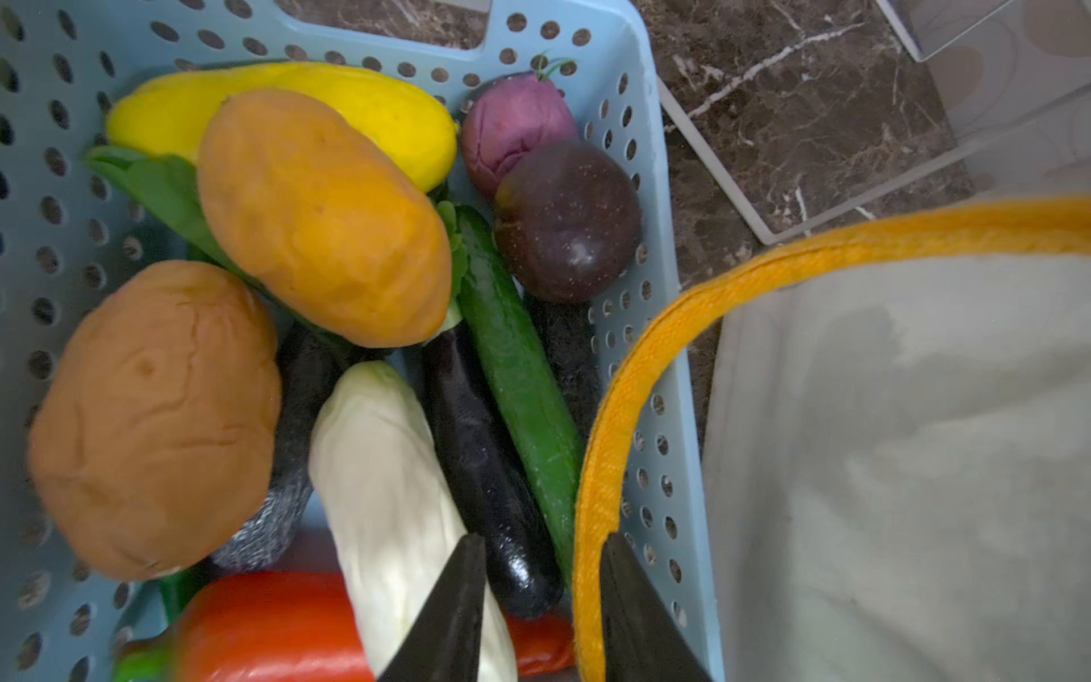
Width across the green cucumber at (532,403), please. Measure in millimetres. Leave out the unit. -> 27
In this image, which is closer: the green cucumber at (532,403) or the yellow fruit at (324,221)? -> yellow fruit
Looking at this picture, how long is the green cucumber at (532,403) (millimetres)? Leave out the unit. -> 138
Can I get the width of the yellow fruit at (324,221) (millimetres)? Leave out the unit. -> 52
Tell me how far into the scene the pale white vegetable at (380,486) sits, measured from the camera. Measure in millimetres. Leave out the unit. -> 131
